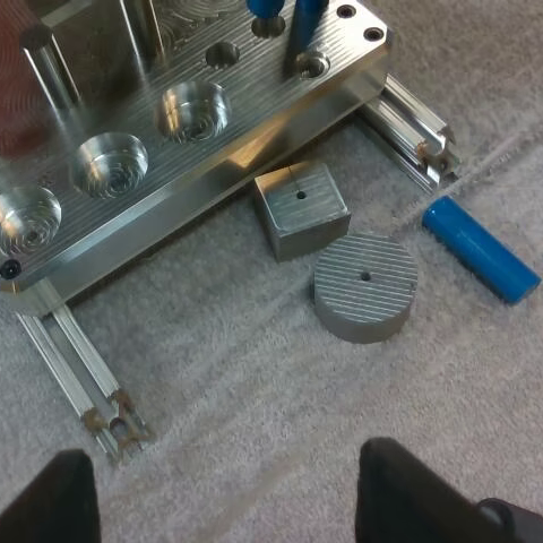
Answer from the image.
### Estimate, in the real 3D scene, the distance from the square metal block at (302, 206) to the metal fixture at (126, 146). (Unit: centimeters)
9.6 centimeters.

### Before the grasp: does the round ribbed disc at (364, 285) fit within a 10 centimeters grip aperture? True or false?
True.

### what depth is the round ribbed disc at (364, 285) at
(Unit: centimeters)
33.4 centimeters.

